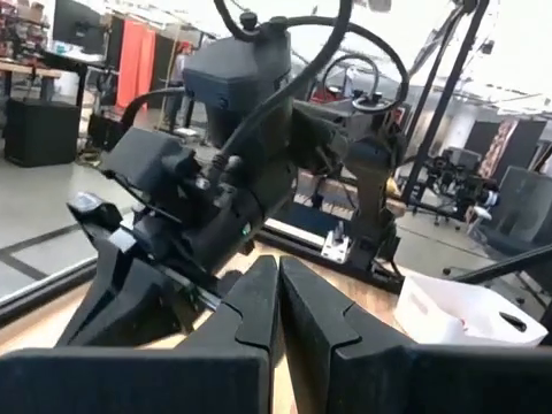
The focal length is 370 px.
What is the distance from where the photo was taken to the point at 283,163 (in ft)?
0.90

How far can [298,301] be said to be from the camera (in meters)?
0.08

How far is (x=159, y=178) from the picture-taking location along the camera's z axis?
0.636 ft

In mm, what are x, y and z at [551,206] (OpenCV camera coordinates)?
(2258, -4, 3232)

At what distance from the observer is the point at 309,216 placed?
175.6cm

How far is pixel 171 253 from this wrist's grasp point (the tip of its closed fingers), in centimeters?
13.0

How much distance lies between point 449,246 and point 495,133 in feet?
4.79

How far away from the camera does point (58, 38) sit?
342.0cm

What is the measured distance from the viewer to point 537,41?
4054mm

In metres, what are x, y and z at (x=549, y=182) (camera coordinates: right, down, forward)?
(2.316, -0.210, 3.343)

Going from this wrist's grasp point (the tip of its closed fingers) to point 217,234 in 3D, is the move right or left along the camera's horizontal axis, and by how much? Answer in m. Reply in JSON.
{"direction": "left", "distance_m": 0.038}

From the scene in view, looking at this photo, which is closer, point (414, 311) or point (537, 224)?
point (414, 311)

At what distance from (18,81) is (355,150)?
156.64 inches

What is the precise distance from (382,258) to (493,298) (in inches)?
8.22

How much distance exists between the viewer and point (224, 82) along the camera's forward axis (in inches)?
8.20

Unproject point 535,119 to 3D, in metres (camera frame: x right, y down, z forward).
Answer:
(2.816, -0.960, 4.276)

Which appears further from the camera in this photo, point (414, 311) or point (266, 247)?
point (266, 247)

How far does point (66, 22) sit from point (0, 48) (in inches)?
26.21

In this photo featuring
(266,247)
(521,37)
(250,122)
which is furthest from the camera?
(521,37)

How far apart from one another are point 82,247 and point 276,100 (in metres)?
2.37

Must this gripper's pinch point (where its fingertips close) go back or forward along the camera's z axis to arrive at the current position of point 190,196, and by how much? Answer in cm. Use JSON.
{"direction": "forward", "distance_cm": 9.9}

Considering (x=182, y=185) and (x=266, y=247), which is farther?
(x=266, y=247)

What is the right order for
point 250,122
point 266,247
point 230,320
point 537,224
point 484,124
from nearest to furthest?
1. point 230,320
2. point 250,122
3. point 266,247
4. point 537,224
5. point 484,124

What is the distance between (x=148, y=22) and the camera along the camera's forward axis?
14.778ft

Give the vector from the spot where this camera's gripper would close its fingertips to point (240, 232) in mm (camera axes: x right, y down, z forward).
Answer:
(-25, -3, 134)

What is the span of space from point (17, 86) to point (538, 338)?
421.5 centimetres

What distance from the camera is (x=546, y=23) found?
3.98m
